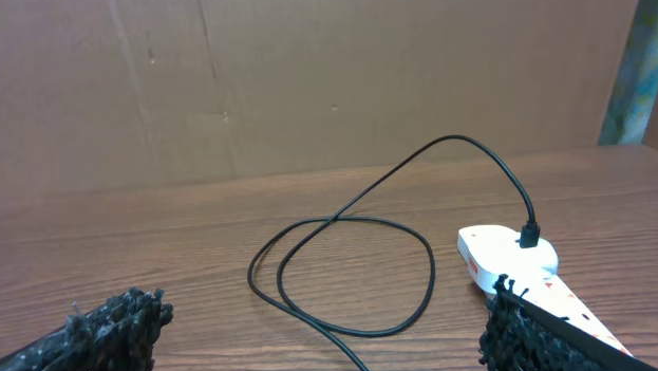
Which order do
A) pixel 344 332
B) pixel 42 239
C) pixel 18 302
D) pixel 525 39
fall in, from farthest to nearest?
pixel 525 39 > pixel 42 239 > pixel 18 302 > pixel 344 332

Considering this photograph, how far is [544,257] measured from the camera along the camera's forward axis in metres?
0.292

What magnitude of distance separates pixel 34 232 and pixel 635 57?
39.79 inches

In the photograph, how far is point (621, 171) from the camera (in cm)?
52.9

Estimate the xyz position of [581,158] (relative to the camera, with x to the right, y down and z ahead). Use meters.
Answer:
(0.433, -0.047, 0.585)

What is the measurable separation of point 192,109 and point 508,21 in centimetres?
53.8

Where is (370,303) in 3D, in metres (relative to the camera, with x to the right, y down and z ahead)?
(0.040, 0.116, 0.337)

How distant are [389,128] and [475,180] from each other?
6.69 inches

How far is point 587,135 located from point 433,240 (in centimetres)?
42.7

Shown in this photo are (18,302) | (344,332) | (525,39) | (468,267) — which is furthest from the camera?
(525,39)

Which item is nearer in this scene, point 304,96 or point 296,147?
point 304,96

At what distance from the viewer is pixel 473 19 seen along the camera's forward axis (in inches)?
20.98

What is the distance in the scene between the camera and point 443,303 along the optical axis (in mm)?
328

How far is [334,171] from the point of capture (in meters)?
0.628

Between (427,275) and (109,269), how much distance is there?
0.386 metres

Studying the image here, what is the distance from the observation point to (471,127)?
610 millimetres

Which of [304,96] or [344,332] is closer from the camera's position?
[344,332]

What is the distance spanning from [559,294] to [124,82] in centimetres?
66.5

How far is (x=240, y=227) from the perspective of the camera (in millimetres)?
484

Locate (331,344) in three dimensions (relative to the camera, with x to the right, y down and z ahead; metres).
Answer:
(0.002, 0.138, 0.300)

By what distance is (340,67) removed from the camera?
1.853 ft

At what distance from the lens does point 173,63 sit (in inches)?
22.02
